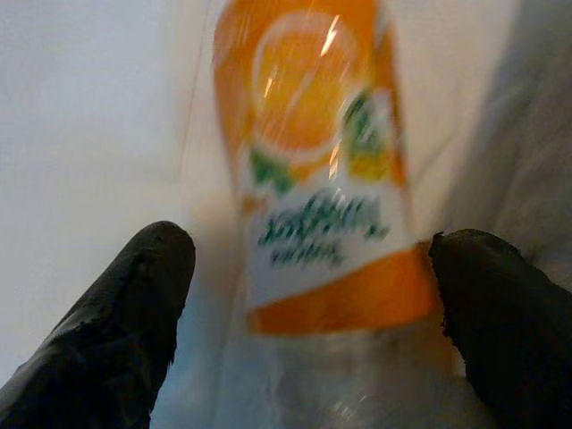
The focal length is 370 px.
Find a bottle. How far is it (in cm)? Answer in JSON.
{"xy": [340, 281], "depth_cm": 8.4}
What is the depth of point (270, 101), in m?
0.088
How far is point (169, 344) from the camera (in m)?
0.079
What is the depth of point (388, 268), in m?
0.087
